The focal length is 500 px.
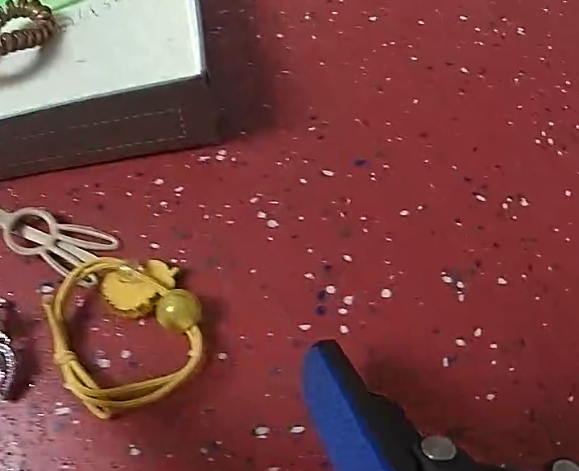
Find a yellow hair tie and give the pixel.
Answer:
(122, 340)

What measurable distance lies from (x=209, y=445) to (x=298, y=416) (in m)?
0.027

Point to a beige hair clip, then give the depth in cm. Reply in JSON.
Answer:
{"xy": [46, 232], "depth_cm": 16.5}

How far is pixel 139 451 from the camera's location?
133mm

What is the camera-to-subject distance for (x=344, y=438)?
9.4cm

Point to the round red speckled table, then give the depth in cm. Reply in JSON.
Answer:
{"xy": [444, 155], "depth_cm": 18.9}

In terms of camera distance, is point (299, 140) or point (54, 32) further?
point (54, 32)

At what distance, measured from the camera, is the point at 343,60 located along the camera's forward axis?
8.36 inches

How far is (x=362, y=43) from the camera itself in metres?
0.219

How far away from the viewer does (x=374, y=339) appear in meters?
0.154

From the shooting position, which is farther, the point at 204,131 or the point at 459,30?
the point at 459,30

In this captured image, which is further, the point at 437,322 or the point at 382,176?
the point at 382,176

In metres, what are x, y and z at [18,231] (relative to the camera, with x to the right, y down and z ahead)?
(-0.098, -0.001, 0.162)

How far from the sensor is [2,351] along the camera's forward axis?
136mm

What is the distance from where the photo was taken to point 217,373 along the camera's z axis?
0.480 ft

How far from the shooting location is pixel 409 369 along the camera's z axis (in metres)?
0.150

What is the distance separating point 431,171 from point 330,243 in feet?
0.169

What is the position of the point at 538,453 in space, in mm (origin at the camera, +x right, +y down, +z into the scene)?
(86, 69, 137)

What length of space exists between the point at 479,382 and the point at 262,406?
7.1 centimetres

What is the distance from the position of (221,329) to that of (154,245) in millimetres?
39
